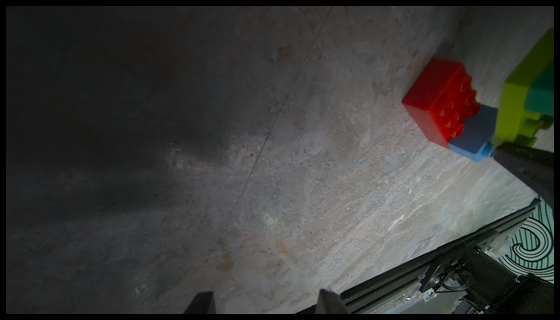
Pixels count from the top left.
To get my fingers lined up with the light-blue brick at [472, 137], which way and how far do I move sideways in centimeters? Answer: 14.0 to the right
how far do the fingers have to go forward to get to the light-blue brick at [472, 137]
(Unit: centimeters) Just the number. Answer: 8.9
